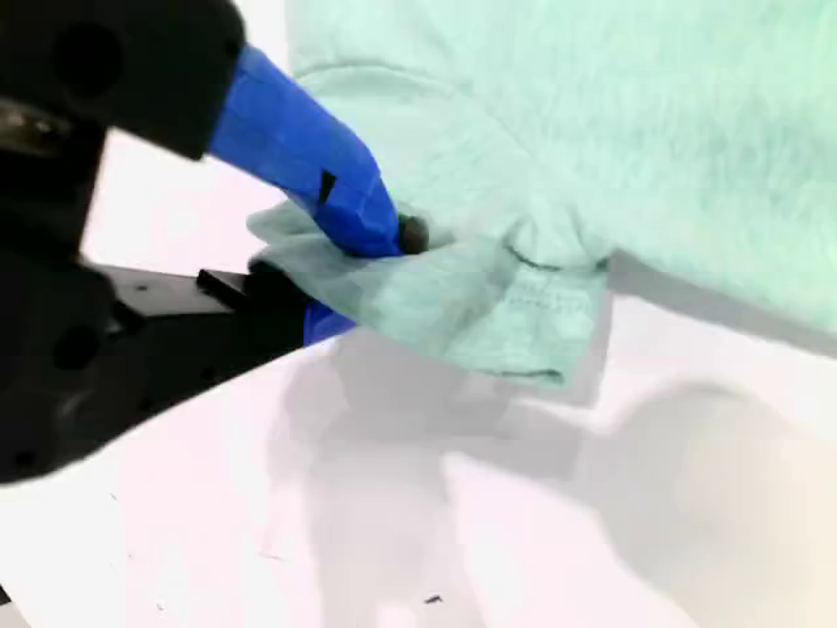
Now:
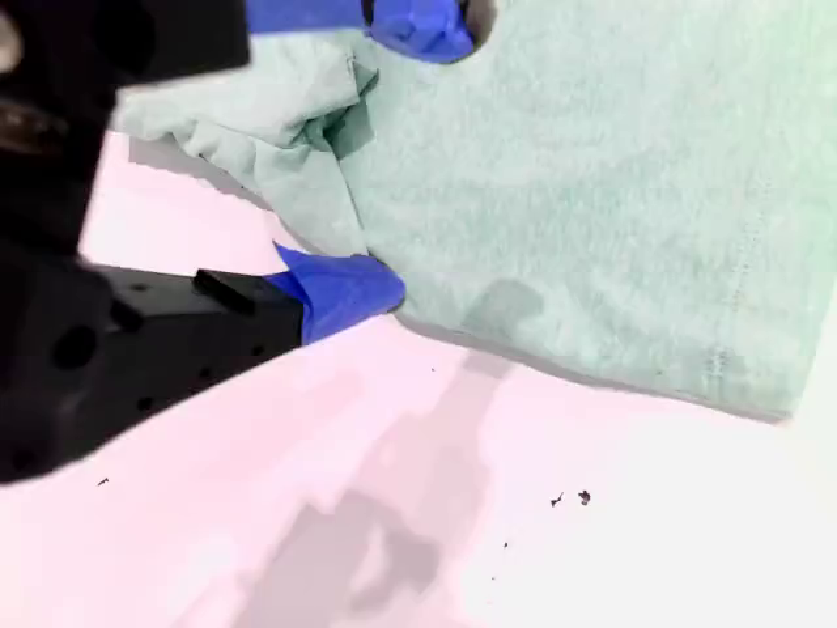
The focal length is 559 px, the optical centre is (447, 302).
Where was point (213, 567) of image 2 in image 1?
out of view
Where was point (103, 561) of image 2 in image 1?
out of view
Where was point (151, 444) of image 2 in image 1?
[551, 575]
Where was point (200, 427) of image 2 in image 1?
[654, 573]
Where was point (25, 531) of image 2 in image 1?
out of view
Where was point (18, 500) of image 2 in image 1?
[344, 598]
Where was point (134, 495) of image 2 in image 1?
out of view
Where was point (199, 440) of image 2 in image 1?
[660, 598]
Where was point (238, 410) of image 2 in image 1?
[743, 562]
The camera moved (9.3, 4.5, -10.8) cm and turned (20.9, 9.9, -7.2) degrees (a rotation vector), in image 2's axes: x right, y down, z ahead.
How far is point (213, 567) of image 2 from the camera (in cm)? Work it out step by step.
In image 1: out of view, so can't triangulate
Depth: about 16.8 cm
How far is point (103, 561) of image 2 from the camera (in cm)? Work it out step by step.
In image 1: out of view, so can't triangulate
Depth: about 18.5 cm
